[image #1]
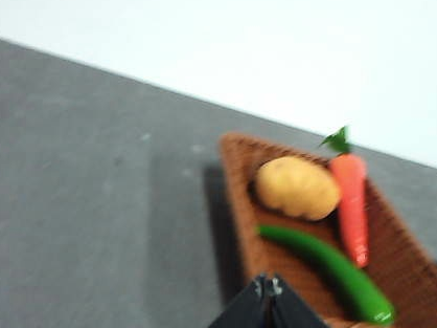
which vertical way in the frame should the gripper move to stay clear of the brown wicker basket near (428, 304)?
up
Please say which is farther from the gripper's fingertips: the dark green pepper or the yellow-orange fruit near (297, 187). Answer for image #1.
yellow-orange fruit
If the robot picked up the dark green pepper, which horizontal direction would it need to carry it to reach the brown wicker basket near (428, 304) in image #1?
right
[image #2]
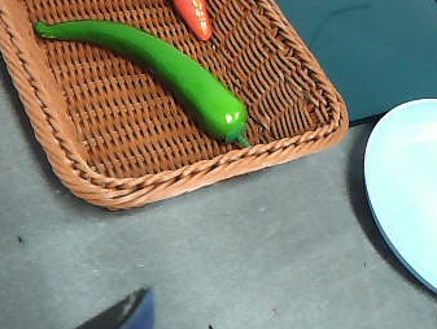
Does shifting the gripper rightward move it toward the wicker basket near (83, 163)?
no
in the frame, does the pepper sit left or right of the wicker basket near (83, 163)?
right
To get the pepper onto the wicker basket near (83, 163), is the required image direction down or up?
down
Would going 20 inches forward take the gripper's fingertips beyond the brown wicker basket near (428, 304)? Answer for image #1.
yes
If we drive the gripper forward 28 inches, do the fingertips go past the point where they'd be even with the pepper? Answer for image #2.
yes
